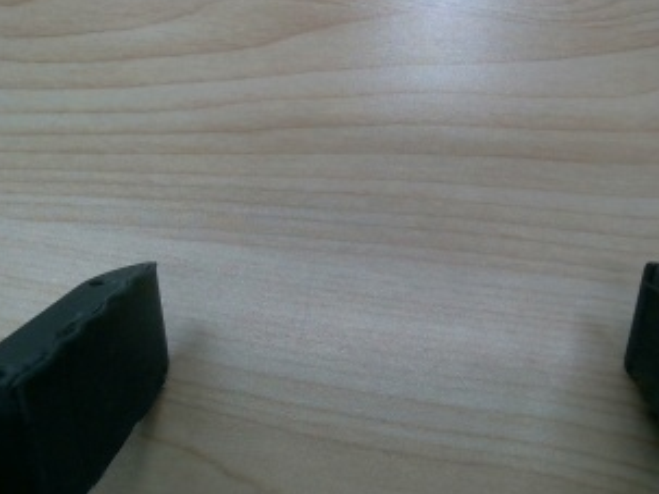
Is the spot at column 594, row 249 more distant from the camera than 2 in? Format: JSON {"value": true}
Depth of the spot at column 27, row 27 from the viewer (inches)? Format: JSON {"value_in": 5.8}
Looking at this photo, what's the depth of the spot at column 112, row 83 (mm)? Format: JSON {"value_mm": 135}
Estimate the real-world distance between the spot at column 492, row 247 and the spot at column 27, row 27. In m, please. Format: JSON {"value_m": 0.151}
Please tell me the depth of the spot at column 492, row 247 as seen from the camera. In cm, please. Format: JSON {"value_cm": 10.6}
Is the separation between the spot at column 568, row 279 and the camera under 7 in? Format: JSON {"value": true}
